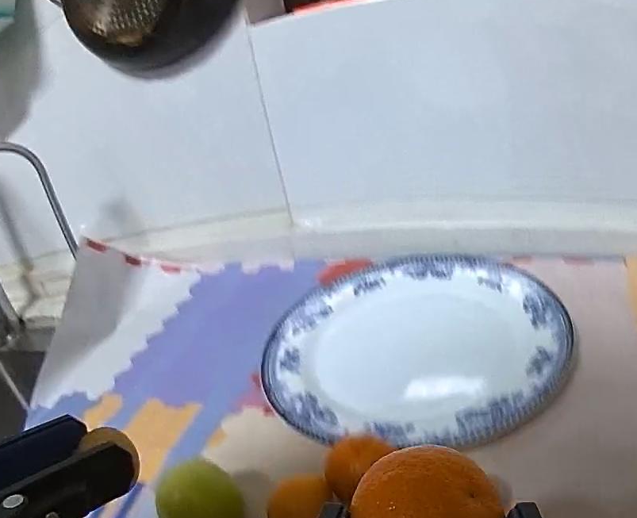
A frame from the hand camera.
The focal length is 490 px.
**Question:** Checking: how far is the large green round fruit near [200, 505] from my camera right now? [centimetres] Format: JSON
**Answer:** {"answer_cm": 21.8}

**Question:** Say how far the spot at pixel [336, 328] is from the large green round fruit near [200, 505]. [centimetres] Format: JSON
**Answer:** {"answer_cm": 19.0}

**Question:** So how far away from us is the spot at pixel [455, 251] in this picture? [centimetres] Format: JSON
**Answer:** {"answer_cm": 42.2}

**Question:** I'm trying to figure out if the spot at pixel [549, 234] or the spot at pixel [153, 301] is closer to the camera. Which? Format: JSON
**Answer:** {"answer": "spot at pixel [549, 234]"}

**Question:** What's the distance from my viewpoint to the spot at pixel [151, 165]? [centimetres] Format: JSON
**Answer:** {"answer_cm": 52.6}

